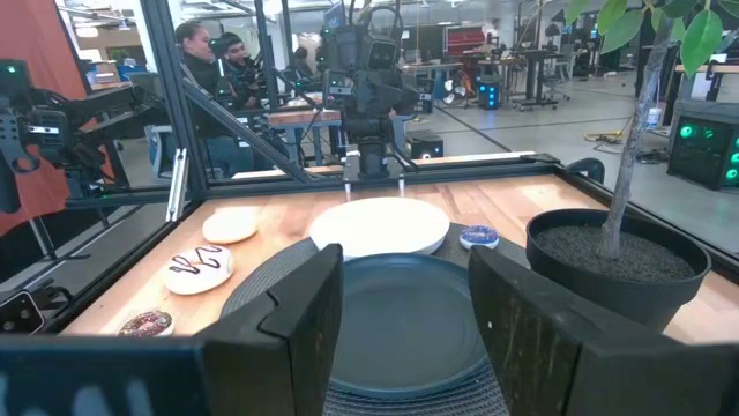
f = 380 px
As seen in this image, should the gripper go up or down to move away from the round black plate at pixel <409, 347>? up
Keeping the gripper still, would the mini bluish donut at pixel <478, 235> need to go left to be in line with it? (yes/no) yes
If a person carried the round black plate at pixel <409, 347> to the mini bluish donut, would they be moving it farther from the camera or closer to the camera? farther
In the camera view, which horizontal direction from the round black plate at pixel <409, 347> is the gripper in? left
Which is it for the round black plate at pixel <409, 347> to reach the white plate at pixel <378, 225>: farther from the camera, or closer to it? farther
